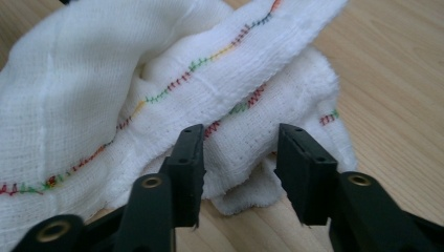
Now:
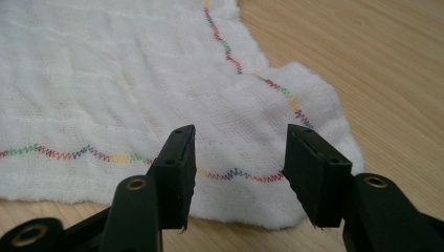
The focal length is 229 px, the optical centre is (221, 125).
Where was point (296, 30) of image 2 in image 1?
[357, 73]
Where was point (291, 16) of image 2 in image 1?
[351, 51]
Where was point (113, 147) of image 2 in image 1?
hidden
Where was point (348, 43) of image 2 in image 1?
[430, 95]
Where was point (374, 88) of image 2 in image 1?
out of view
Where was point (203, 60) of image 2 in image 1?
hidden
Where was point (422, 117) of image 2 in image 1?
out of view
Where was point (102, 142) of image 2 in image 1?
hidden
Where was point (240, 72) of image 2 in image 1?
hidden
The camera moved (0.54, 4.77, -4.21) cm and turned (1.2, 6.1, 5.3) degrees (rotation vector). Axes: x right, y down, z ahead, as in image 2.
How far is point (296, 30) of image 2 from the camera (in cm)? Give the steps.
Same point in image 1: (357, 73)
Lens distortion: small
With the camera's turn undone = (357, 73) rotated by (-1.2, -6.1, -5.3) degrees = (321, 70)
Parallax in y = 70 − 30 = 40 px
Pixels from centre = 70 − 125 = -55 px
Depth = (focal length × move down − pixels from centre × move ahead) ÷ parallax = (229 × 4.77 − (-55) × (-4.21)) ÷ 40 = (1092.33 − 231.55) ÷ 40 = 860.78 ÷ 40 = 21.5 cm
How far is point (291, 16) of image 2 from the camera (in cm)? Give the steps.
Same point in image 1: (351, 51)
Lens distortion: small
With the camera's turn undone = (351, 51) rotated by (-1.2, -6.1, -5.3) degrees = (313, 50)
Parallax in y = 50 − 16 = 34 px
Pixels from centre = 50 − 125 = -75 px
Depth = (focal length × move down − pixels from centre × move ahead) ÷ parallax = (229 × 4.77 − (-75) × (-4.21)) ÷ 34 = (1092.33 − 315.75) ÷ 34 = 776.58 ÷ 34 = 22.8 cm
